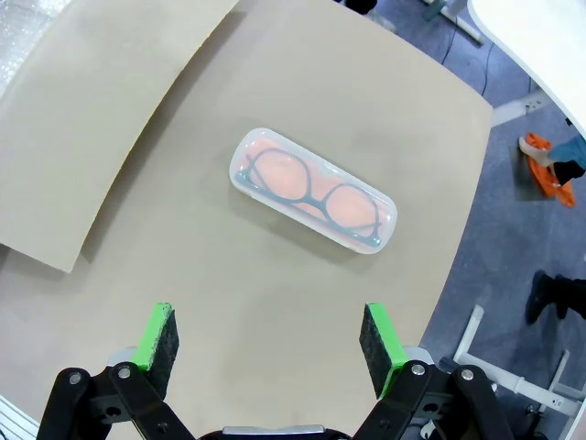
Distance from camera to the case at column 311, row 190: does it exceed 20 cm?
yes
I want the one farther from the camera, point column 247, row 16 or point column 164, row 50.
point column 247, row 16
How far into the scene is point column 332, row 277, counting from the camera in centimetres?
approx. 32.1 cm
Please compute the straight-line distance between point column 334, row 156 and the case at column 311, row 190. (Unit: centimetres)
approx. 4.9 cm
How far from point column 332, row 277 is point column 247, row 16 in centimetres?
approx. 29.4 cm
